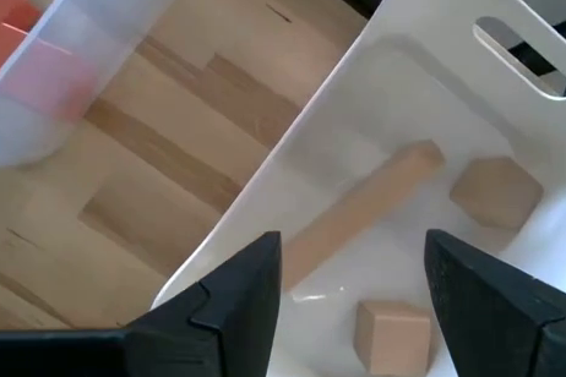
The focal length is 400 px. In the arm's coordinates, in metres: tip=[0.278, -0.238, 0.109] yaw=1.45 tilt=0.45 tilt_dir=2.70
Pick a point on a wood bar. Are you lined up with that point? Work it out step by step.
Wood bar: at (362, 216)
Spot straight below the gripper: (307, 224)
Offset right in the image ≈ 0.029 m
Offset up in the image ≈ 0.005 m
Image right, in the arm's axes = (cos(yaw), sin(yaw)) = (cos(1.45), sin(1.45)) = (0.121, 0.993)
Image up, in the arm's axes = (-sin(yaw), cos(yaw)) = (-0.993, 0.121)
Move = offset right · image right + offset up · image up = 0.029 · (0.121, 0.993) + 0.005 · (-0.993, 0.121) = (-0.001, 0.029) m
New position = tip + move = (0.278, -0.238) + (-0.001, 0.029) = (0.277, -0.209) m
Distance to move = √((-0.001)² + 0.029²) = 0.029 m
Lined up (within 0.02 m)? 0.029 ≥ 0.02, so no
